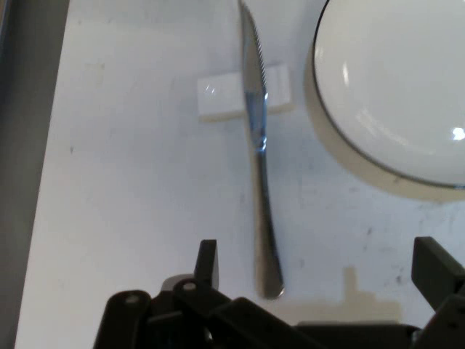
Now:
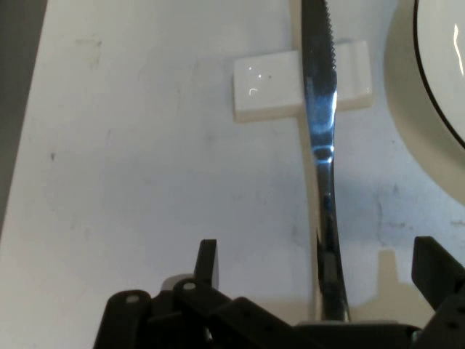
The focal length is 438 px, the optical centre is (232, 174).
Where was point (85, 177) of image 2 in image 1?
[95, 164]
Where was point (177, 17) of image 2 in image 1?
[159, 46]
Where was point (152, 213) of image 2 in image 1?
[142, 189]
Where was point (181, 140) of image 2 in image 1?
[162, 136]
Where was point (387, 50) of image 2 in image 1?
[306, 69]
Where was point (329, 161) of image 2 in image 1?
[263, 148]
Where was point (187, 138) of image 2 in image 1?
[166, 135]
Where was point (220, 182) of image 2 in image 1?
[190, 166]
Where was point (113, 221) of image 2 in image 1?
[115, 195]
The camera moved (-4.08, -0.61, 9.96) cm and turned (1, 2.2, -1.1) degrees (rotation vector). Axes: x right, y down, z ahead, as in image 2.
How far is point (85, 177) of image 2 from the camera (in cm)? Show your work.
In image 1: (95, 164)
Lens distortion: small
Corrected for the turn = (95, 164) rotated by (-1, -2.2, 1.1) degrees = (76, 169)
Disparity in x = 76 − 85 = -9 px, too small to triangulate
Depth by eye ≈ 27.5 cm
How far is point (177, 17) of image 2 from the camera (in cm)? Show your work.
In image 1: (159, 46)
Lens distortion: small
Corrected for the turn = (159, 46) rotated by (-1, -2.2, 1.1) degrees = (144, 52)
Disparity in y = 52 − 17 = 35 px
Pixels from centre = 52 − 174 = -122 px
Depth = (focal length × move down − pixels from centre × move ahead) ÷ disparity = (438 × (-0.61) − (-122) × 9.96) ÷ 35 = (-267.18 − (-1215.12)) ÷ 35 = 947.94 ÷ 35 = 27.1 cm
